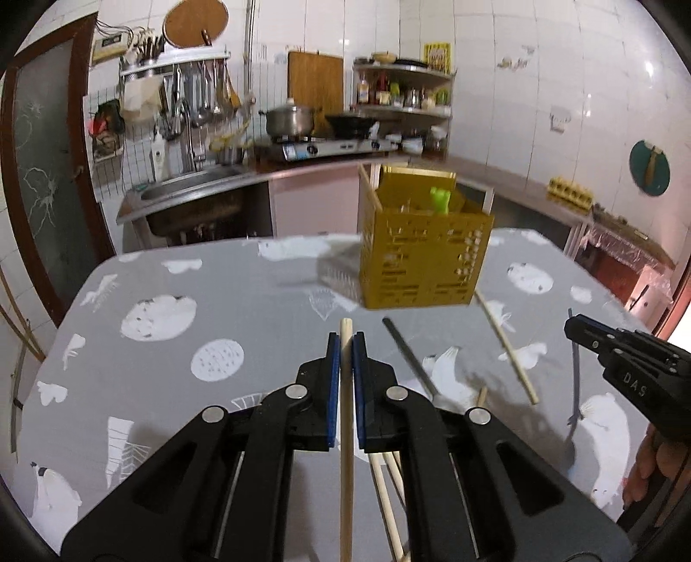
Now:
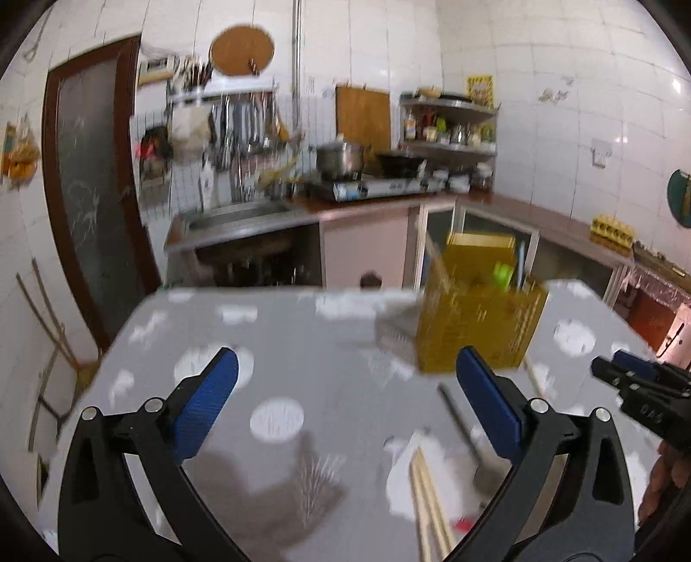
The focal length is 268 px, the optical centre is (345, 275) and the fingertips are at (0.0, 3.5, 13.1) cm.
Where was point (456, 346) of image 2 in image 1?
[397, 274]
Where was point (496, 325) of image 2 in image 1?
[439, 252]
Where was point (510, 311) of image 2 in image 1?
[451, 236]
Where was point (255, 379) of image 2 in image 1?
[197, 324]
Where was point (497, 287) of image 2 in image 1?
[435, 212]
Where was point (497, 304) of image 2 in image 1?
[436, 228]
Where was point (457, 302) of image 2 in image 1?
[391, 223]
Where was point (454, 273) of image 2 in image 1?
[389, 197]
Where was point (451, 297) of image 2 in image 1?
[385, 217]
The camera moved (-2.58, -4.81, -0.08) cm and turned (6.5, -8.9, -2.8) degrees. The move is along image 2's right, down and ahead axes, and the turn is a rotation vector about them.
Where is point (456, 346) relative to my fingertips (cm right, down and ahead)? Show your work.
In image 1: (397, 274)
Lens distortion: too large to triangulate
Depth ≈ 29.9 cm
Right of the camera ≈ 13.5 cm
Down from the camera ≈ 8.6 cm
From the fingertips = (right, down, depth) - fingertips = (13.5, 8.6, 29.9) - (0.0, 3.5, 13.1) = (13.5, 5.1, 16.8) cm
Between the fingers? no
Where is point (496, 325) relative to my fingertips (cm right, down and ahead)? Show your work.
In image 1: (439, 252)
Lens distortion: too large to triangulate
Depth ≈ 28.3 cm
Right of the camera ≈ 18.4 cm
Down from the camera ≈ 6.1 cm
From the fingertips = (right, down, depth) - fingertips = (18.4, 6.1, 28.3) - (0.0, 3.5, 13.1) = (18.4, 2.6, 15.2) cm
Between the fingers? no
